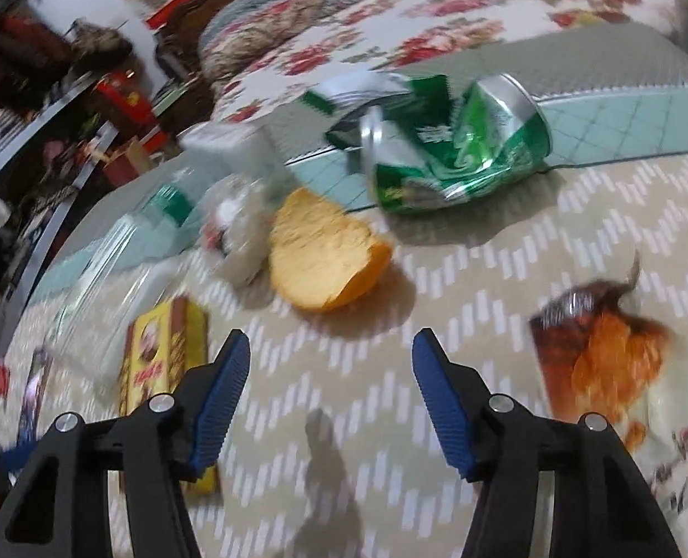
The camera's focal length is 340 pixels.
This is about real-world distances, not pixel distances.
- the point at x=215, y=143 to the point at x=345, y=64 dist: 50.6 cm.
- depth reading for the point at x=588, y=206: 14.3 cm.
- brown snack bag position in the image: x=602, y=359
